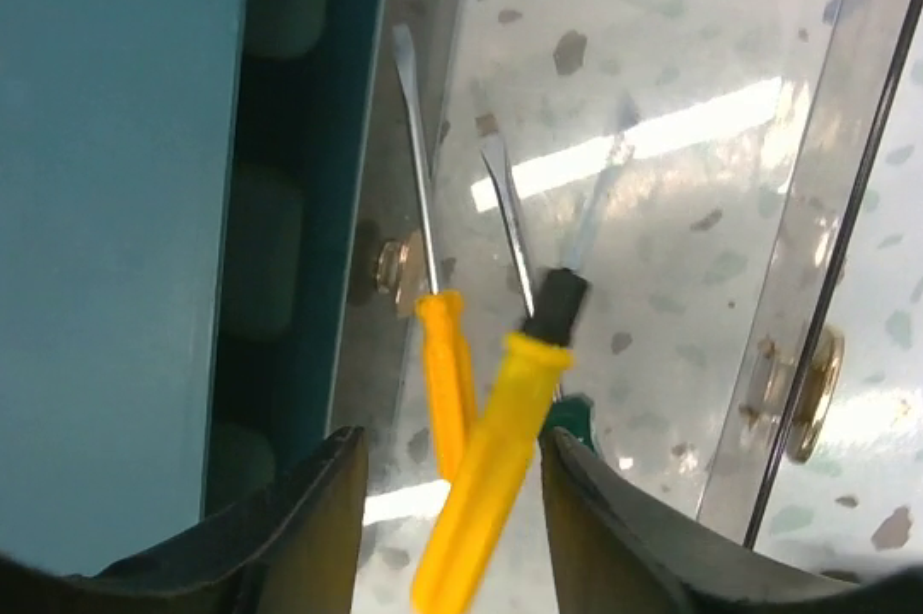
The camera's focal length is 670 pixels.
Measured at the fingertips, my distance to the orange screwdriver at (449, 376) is 8.7 centimetres.
